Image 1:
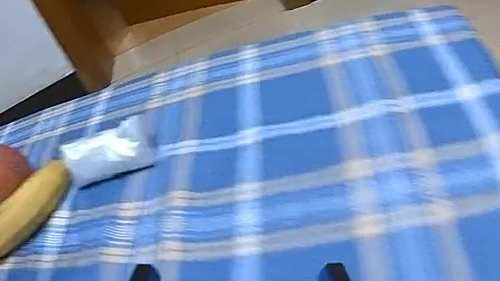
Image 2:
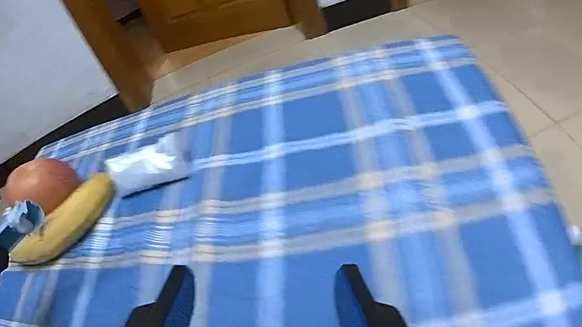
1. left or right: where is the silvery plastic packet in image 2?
left
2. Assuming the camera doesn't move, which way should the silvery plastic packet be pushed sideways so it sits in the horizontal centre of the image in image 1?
right
